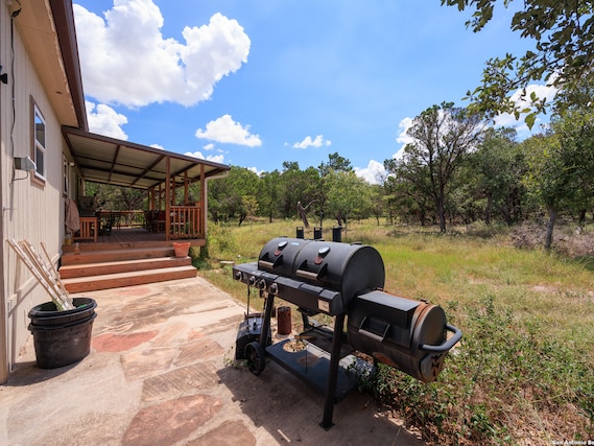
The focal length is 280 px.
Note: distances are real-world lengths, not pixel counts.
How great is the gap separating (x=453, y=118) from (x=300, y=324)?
1789 cm

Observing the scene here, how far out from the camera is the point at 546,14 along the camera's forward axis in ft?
5.34

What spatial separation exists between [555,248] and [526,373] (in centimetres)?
1003

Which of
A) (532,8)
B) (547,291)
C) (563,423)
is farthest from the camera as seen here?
(547,291)

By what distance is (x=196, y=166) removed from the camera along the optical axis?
385 inches

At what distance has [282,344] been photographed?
3.04m

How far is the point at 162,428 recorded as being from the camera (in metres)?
2.13

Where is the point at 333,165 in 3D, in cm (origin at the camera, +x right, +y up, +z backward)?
(591, 906, -4332)

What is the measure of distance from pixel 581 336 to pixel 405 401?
2970 mm

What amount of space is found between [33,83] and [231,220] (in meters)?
29.4

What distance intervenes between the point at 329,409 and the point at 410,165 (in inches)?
777

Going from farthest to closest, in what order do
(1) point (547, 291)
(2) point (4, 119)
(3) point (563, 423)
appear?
(1) point (547, 291), (2) point (4, 119), (3) point (563, 423)

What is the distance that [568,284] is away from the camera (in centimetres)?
602

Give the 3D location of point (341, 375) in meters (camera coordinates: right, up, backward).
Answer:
(0.42, -1.41, -2.53)

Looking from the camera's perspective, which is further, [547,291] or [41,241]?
[547,291]

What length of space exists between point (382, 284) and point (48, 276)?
12.1 feet

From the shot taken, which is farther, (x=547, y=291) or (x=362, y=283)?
(x=547, y=291)

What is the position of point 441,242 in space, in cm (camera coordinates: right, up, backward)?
(681, -93, -1269)

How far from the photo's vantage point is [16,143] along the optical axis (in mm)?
3275

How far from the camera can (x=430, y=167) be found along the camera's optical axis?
1833cm

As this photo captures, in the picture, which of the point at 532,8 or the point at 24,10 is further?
the point at 24,10

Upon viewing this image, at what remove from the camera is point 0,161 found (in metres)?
2.73

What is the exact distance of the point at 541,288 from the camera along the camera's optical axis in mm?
5836
